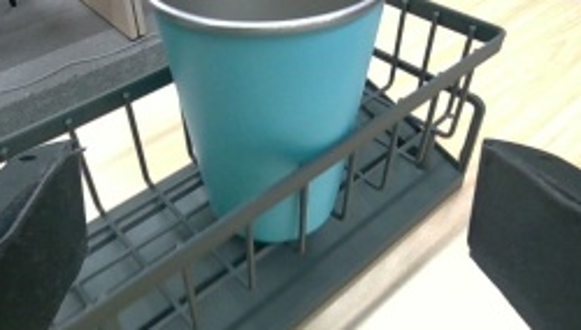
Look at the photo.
**Question:** How far is the cup at pixel x=270, y=70 away from the surface at x=370, y=147? Measure in cm.
**Answer:** 15.8 cm

**Question:** Which is farther out, the cup at pixel x=270, y=70 or the surface at x=177, y=177?
**Answer:** the surface at x=177, y=177

**Question:** Range to the surface at x=370, y=147? Measure in cm.
**Answer:** 29.8 cm

**Question:** How much extra depth does the surface at x=96, y=149 have over the surface at x=558, y=282? Measure in cm.
**Answer:** 24.9 cm

**Question:** What's the camera's distance to the surface at x=419, y=284? Measure in cm.
**Answer:** 26.5 cm

**Question:** Could you estimate how far the surface at x=89, y=201 is from the camera? Measure in cm.
**Answer:** 30.0 cm

